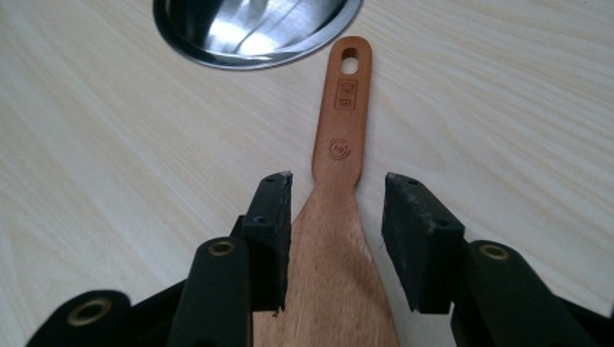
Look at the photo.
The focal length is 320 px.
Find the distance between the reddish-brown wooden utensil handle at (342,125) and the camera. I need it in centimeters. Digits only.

16.5

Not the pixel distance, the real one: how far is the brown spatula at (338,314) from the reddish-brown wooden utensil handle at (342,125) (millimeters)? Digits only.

91

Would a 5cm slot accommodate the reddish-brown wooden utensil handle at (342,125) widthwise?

yes

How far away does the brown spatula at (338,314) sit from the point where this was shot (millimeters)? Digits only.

128

